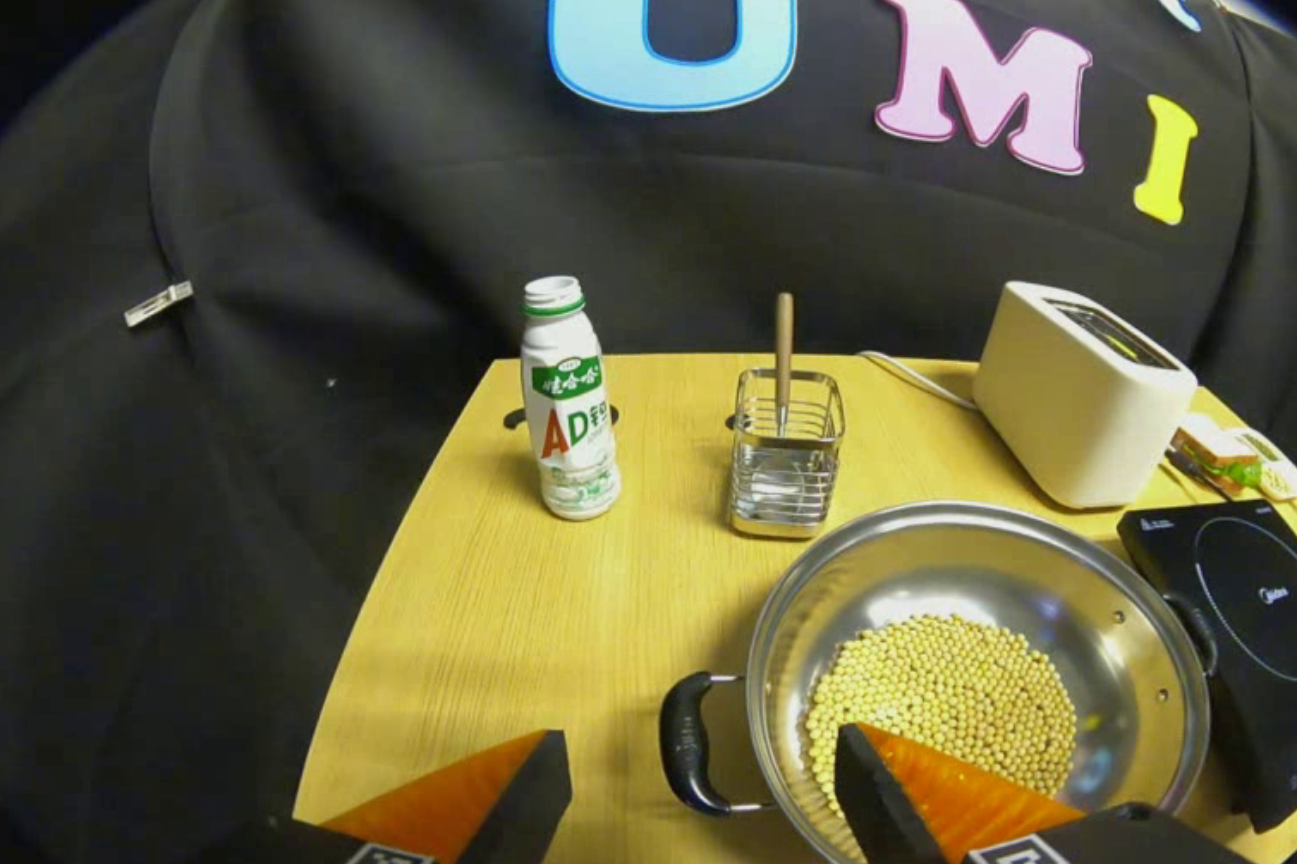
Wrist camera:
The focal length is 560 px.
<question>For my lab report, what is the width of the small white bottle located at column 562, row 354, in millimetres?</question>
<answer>55 mm</answer>
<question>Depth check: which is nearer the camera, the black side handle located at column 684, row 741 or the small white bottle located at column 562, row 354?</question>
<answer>the black side handle</answer>
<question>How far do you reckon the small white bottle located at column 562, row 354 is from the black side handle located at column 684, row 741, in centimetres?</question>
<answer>26.0 cm</answer>
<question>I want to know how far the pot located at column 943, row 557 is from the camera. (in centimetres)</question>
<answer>33.2 cm</answer>
